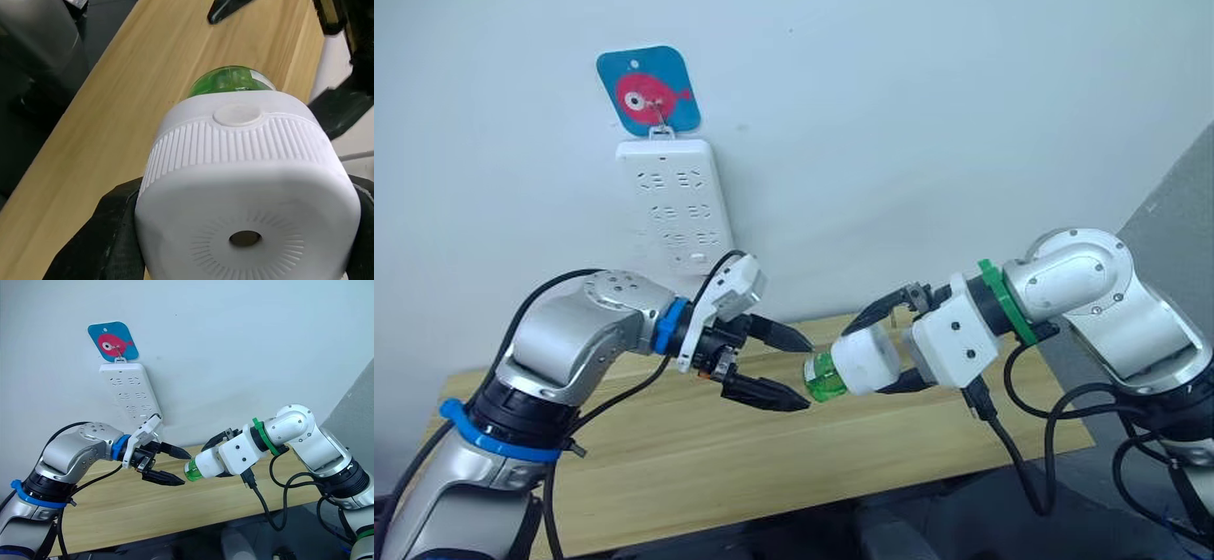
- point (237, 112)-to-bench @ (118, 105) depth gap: 273 millimetres
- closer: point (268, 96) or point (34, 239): Point (268, 96)
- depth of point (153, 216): 73 millimetres
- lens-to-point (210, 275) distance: 84 millimetres
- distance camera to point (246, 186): 67 millimetres
